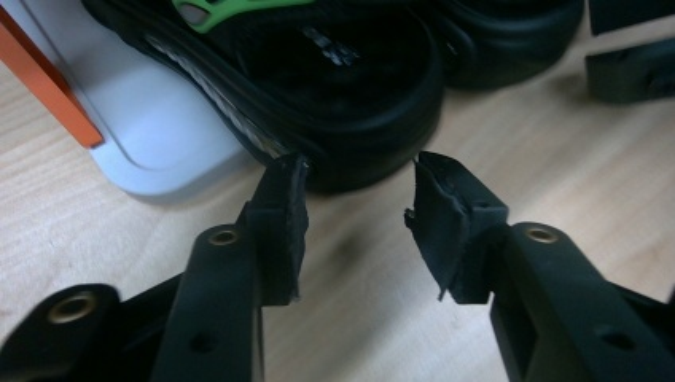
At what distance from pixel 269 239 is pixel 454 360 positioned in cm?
8.8

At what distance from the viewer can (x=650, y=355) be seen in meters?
0.046

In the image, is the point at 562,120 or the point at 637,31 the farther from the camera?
the point at 637,31

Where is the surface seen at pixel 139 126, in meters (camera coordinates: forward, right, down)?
(0.133, -0.077, -0.025)

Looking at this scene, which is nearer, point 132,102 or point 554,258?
point 554,258

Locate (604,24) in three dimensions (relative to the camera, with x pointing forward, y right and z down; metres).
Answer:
(0.154, 0.120, -0.075)

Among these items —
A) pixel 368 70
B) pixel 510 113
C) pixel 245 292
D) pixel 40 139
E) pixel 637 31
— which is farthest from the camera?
pixel 637 31

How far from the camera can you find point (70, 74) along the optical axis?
0.450 feet

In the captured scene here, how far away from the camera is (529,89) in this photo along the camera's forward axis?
0.166 meters

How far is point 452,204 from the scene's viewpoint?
80mm

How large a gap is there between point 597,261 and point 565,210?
0.023 m

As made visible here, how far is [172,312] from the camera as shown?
0.181 feet

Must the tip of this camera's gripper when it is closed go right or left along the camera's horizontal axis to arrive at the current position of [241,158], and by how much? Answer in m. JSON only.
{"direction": "left", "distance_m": 0.043}

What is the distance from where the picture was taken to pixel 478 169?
14.9 cm

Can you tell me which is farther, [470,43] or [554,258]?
[470,43]

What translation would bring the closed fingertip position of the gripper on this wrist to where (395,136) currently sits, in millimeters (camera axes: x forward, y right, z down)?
(4, 14, -13)

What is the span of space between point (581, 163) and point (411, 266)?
0.312 ft

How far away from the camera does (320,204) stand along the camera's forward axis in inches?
5.39

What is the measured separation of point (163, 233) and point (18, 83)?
90mm

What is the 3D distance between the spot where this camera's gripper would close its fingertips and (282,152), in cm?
2.6

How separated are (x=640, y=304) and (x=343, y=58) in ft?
0.321

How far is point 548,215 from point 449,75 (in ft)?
0.237

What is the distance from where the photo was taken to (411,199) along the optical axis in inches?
5.57

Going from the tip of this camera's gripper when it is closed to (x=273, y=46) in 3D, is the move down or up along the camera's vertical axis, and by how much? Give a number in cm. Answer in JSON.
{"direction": "up", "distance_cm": 4.2}

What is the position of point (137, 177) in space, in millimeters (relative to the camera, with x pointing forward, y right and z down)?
(125, -73, -5)

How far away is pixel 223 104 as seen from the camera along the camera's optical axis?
0.122m

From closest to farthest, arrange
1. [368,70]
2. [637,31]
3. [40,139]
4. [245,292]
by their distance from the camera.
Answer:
[245,292] → [368,70] → [40,139] → [637,31]
